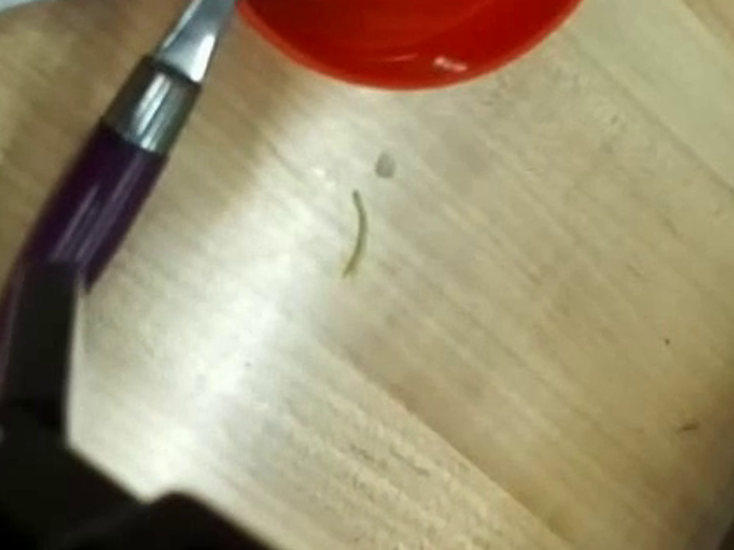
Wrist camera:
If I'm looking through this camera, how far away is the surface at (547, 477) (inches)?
Approximately 11.5 inches
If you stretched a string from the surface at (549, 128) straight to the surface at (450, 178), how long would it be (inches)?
Approximately 1.0 inches
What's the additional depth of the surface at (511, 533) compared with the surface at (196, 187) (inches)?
Approximately 1.6 inches
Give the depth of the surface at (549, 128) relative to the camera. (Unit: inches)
Approximately 10.9 inches
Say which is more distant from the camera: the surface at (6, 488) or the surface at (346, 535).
The surface at (346, 535)
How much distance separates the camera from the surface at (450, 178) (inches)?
Approximately 10.6 inches
